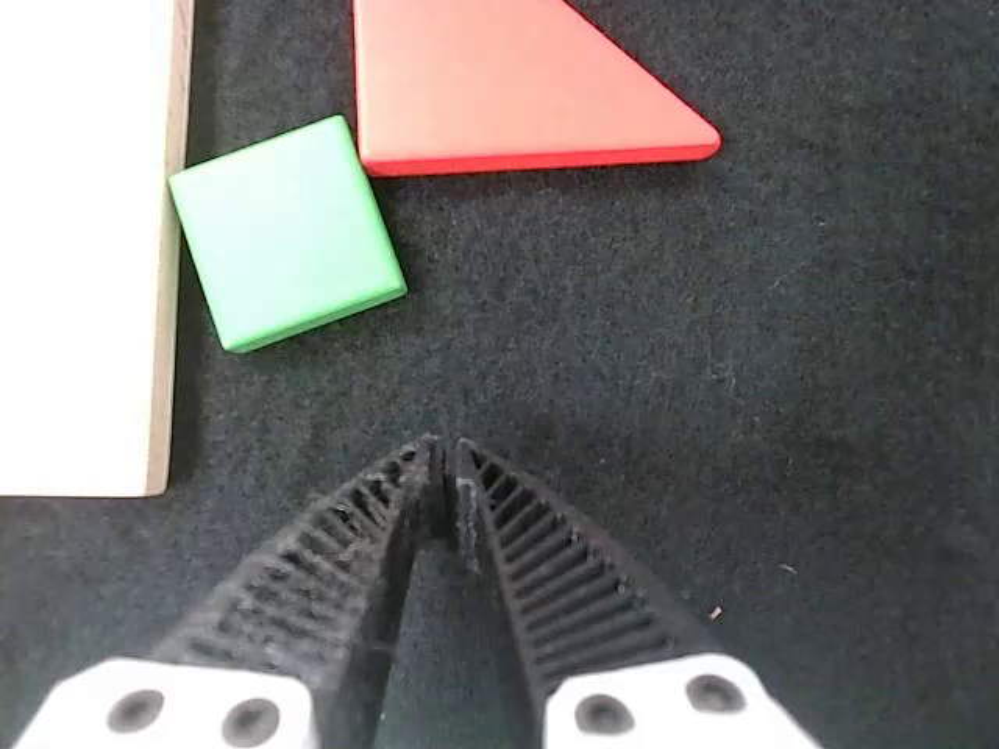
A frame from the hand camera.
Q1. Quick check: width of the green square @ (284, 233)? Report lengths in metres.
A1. 0.039 metres

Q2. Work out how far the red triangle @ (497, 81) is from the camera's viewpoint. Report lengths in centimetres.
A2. 14.8 centimetres

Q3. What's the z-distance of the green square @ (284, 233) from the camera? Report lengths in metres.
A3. 0.143 metres

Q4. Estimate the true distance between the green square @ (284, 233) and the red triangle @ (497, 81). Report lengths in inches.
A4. 2.1 inches

